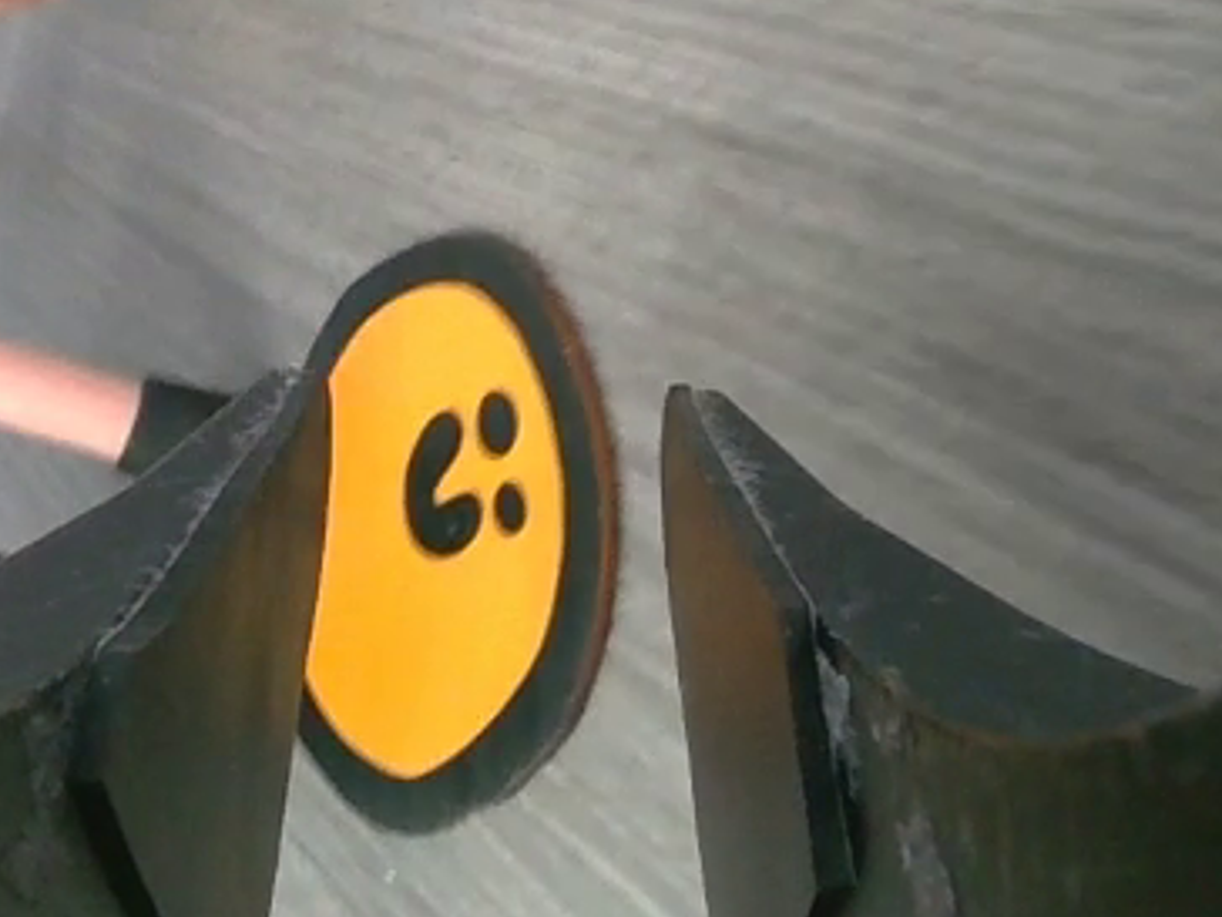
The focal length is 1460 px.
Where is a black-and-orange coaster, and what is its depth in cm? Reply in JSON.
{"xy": [458, 639], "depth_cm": 20.9}
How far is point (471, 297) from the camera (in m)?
0.214
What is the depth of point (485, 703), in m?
0.204
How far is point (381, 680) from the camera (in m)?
0.222
